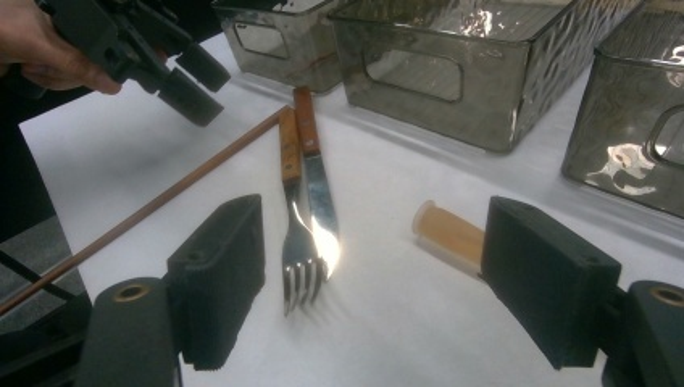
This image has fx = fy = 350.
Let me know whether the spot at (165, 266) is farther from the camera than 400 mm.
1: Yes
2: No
2

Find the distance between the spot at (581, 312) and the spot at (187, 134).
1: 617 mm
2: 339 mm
2

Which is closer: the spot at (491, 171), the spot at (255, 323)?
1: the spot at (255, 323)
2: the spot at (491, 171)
1

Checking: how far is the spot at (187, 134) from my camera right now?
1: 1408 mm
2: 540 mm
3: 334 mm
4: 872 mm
3

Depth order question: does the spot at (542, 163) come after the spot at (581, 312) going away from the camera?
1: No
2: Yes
2

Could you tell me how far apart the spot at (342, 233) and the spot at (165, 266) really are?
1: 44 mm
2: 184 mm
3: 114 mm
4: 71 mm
3

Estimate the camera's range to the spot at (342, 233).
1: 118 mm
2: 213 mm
2

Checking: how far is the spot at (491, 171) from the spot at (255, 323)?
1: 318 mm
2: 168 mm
2

